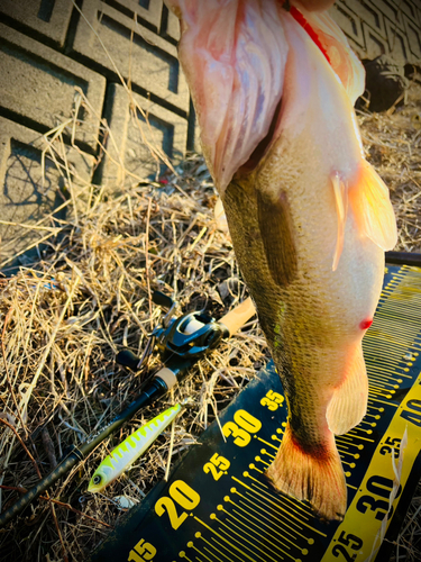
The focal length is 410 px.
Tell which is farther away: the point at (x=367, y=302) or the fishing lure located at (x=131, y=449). the fishing lure located at (x=131, y=449)
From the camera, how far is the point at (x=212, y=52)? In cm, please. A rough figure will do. ~21 centimeters
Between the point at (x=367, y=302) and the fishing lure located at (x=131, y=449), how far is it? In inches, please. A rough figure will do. ~11 inches
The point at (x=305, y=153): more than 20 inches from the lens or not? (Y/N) N
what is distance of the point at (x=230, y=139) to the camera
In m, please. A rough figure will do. ~0.23 meters
